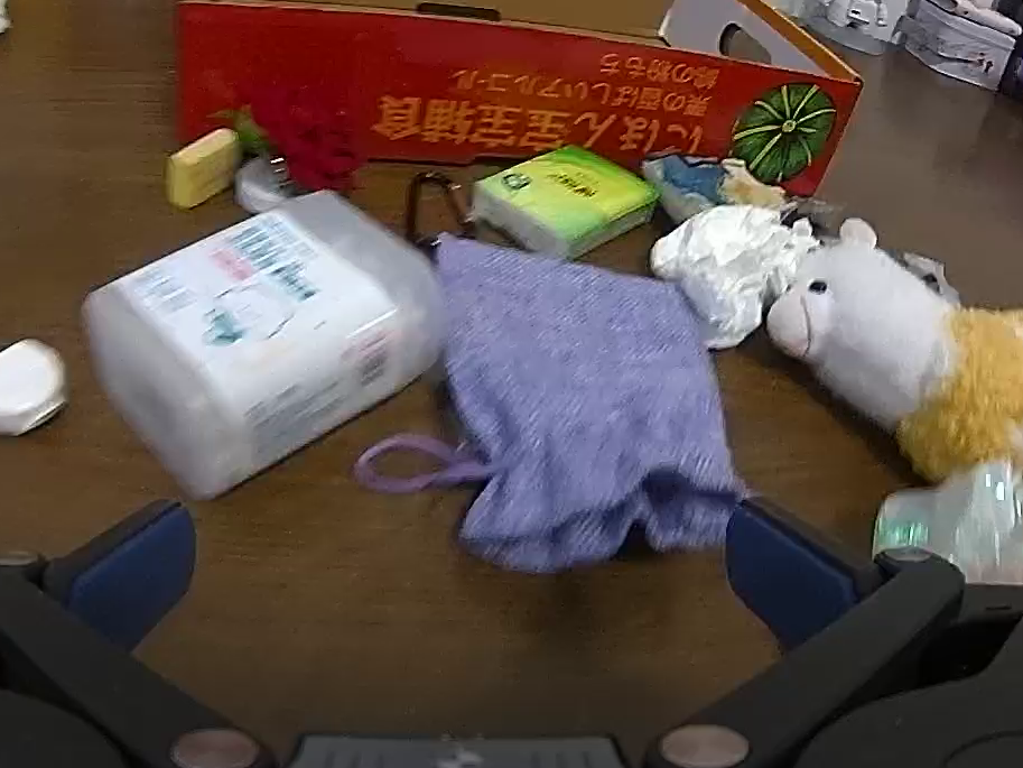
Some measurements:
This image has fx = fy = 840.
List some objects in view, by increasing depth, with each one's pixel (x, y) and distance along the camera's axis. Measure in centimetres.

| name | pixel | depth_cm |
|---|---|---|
| purple cloth pouch | [586, 400] | 23.5 |
| crumpled white tissue | [729, 264] | 30.2 |
| small yellow block | [206, 166] | 31.5 |

